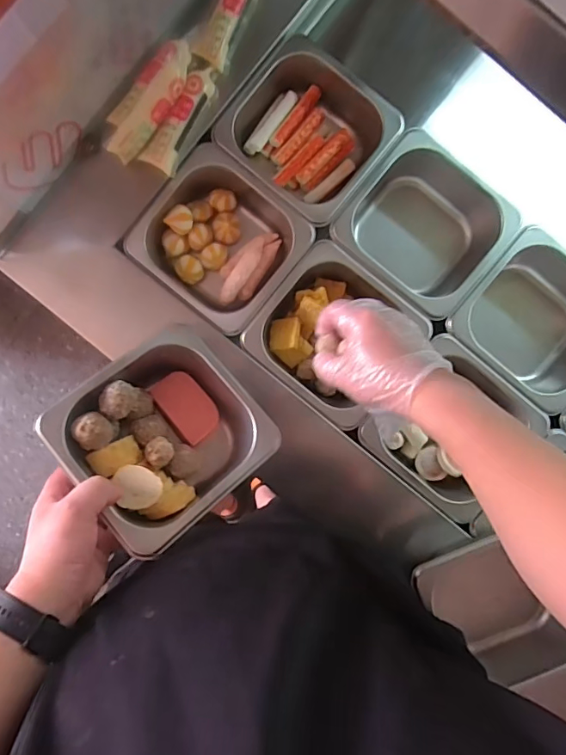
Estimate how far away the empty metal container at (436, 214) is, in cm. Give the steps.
Edges: (367, 180), (483, 277)
Real size ~ 19.1 cm
Size in pixels = sqrt((483 - 367)**2 + (277 - 180)**2) = 151 px
Focal length ~ 500 px
Depth = focal length * real size / size in pixels = 500 * 19.1 / 151 = 63.2 cm
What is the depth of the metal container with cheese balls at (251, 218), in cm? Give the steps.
Edges: (160, 192), (277, 287)
Real size ~ 18.4 cm
Size in pixels = sqrt((277 - 160)**2 + (287 - 192)**2) = 151 px
Depth = focal length * real size / size in pixels = 500 * 18.4 / 151 = 60.9 cm
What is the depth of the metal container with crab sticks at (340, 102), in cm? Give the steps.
Edges: (233, 103), (350, 198)
Real size ~ 18.4 cm
Size in pixels = sqrt((350 - 233)**2 + (198 - 103)**2) = 151 px
Depth = focal length * real size / size in pixels = 500 * 18.4 / 151 = 60.9 cm
